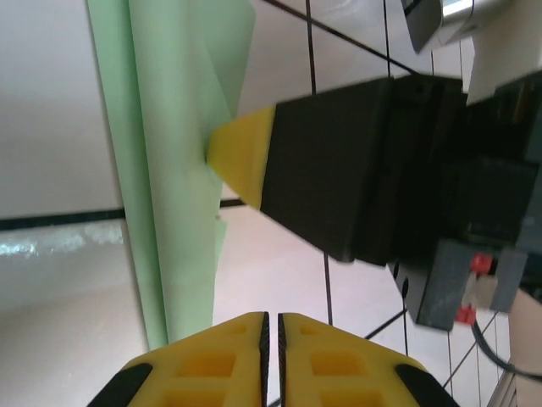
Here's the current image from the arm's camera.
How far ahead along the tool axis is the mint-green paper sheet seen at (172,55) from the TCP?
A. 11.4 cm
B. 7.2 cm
B

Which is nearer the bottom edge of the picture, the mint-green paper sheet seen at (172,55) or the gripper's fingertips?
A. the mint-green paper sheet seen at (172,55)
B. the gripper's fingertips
B

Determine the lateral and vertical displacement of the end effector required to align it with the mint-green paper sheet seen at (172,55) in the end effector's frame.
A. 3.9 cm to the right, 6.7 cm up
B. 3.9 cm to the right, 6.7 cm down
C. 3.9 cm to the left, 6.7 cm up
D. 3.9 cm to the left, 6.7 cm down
C

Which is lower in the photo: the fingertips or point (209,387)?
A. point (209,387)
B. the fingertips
A

